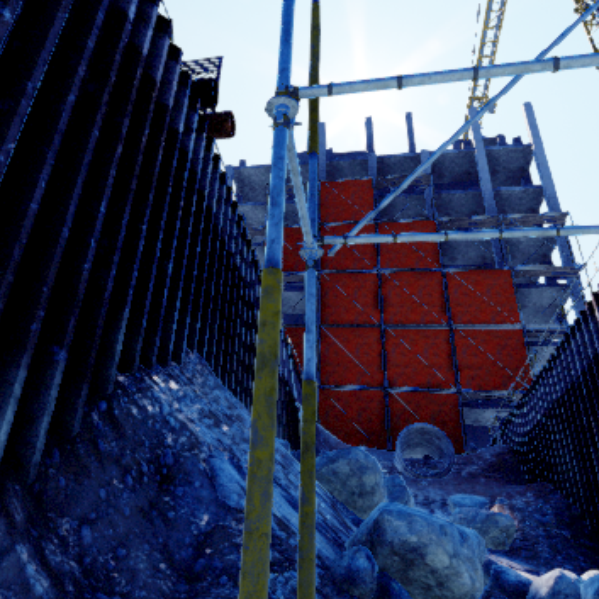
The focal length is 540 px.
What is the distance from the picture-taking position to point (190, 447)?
18.2 ft

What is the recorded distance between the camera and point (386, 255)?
3837 cm

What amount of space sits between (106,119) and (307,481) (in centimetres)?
429

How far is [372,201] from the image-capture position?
40.5 m

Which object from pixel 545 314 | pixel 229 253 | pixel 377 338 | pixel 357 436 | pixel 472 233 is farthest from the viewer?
pixel 545 314

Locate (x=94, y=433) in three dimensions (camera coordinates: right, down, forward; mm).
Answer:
(-1914, 1219, 4950)

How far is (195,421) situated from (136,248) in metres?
2.07

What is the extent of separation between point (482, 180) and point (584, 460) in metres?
30.0

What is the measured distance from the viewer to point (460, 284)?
121 feet

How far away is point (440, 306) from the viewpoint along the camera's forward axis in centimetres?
3639

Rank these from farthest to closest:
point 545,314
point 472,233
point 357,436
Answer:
point 545,314 > point 357,436 > point 472,233

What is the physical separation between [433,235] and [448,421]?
30948mm

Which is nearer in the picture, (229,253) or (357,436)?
(229,253)

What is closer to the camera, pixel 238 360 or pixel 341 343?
pixel 238 360

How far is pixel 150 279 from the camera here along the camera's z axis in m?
6.52

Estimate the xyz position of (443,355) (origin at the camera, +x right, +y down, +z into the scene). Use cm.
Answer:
(826, 305, 3502)

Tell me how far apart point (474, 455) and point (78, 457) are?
2319cm

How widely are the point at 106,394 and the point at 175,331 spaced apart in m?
2.40

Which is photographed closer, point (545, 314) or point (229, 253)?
point (229, 253)

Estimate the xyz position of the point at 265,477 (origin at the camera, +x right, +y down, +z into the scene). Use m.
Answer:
(-0.14, 0.61, 1.99)

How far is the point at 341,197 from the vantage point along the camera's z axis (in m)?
40.9

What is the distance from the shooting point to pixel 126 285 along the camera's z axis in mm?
5890

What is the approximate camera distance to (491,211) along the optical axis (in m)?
41.3
